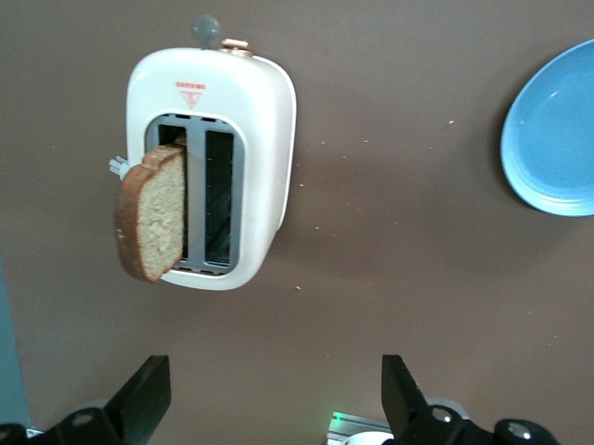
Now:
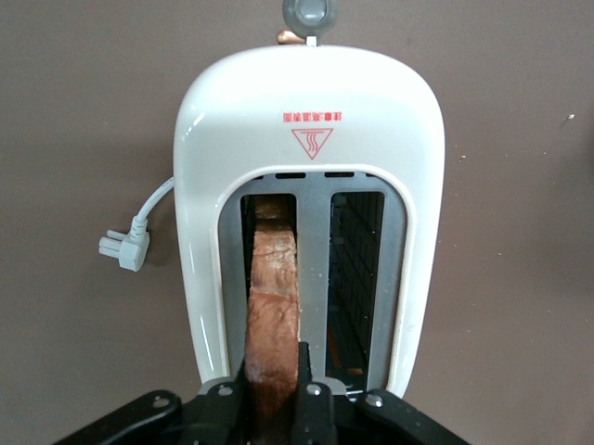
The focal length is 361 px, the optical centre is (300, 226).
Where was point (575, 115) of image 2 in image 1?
[454, 121]
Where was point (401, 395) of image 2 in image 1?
[249, 268]
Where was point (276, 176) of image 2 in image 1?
[175, 116]
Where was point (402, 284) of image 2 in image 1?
[243, 190]
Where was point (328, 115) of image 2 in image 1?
[198, 85]
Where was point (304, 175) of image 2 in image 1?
[190, 117]
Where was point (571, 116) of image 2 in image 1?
[450, 122]
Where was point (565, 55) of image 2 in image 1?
[444, 75]
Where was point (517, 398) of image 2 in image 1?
[411, 351]
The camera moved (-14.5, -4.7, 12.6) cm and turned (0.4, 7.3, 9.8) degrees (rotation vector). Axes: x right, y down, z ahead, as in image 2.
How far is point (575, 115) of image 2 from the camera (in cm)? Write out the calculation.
Match in image 1: (454, 121)
Lens distortion: small
With the camera's turn undone = (454, 121) rotated by (-0.4, -7.3, -9.8) degrees = (383, 108)
Shift in x = 383 − 575 = -192 px
Pixels from centre = 383 − 300 = 83 px
Depth = (focal length × move right − pixels from centre × move ahead) / shift = (361 × (-14.5) − 83 × 12.6) / (-192) = (-5234.5 − 1045.8) / (-192) = -6280.3 / (-192) = 32.7 cm
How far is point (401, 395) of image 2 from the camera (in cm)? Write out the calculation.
Match in image 1: (249, 268)
Lens distortion: small
With the camera's turn undone = (249, 268) rotated by (-0.4, -7.3, -9.8) degrees = (210, 284)
Shift in x = 210 − 401 = -191 px
Pixels from centre = 210 − 300 = -90 px
Depth = (focal length × move right − pixels from centre × move ahead) / shift = (361 × (-14.5) − (-90) × 12.6) / (-191) = (-5234.5 − (-1134)) / (-191) = -4100.5 / (-191) = 21.5 cm
